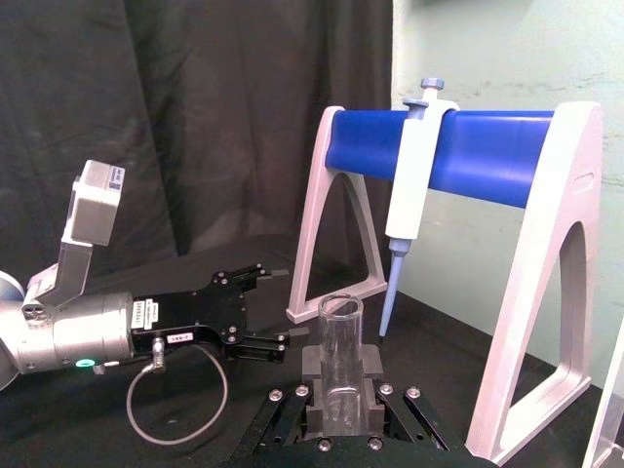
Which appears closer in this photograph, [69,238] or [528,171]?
[69,238]

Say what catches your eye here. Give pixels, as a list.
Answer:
- test tube (341, 341)

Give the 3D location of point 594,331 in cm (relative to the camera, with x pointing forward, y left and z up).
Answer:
(65.3, -48.6, -16.7)

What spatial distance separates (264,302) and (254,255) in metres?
0.191

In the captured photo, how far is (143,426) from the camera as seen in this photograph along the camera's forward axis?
36.3cm

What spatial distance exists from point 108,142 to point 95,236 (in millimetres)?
460

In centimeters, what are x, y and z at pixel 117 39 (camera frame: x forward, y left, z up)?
(59.0, 30.0, 30.3)

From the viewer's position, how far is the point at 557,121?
0.821ft

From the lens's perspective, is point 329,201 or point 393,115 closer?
point 393,115

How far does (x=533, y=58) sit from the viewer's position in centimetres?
61.4

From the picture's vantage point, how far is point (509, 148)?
28.4cm

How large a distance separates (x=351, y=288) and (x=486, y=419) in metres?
0.317

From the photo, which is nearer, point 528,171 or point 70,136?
point 528,171

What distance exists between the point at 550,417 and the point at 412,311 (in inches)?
8.42

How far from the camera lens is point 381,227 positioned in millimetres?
905

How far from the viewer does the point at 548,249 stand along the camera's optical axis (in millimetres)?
255

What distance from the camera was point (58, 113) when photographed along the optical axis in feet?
1.913

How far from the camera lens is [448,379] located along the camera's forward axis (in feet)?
1.363
